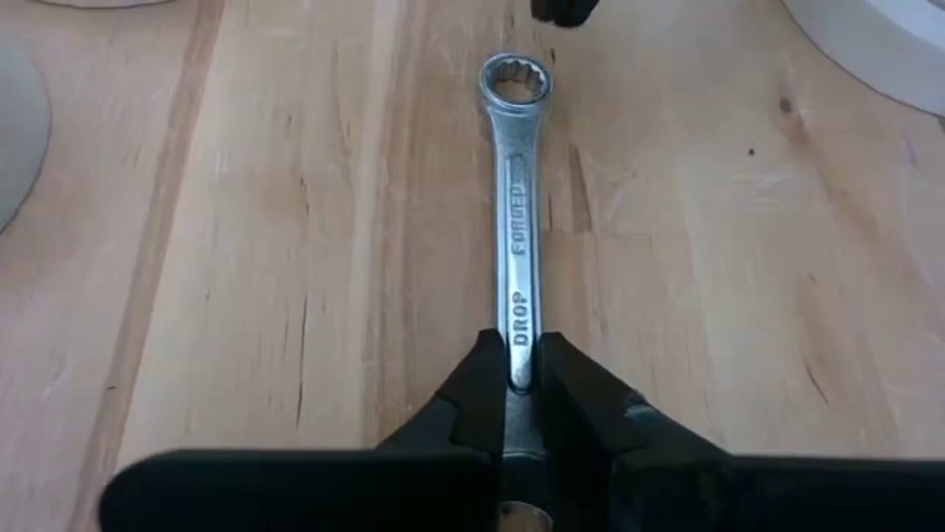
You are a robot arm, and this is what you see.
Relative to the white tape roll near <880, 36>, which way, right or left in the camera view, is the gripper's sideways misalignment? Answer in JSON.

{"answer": "left"}

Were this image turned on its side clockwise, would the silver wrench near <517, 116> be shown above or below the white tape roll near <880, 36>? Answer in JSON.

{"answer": "above"}

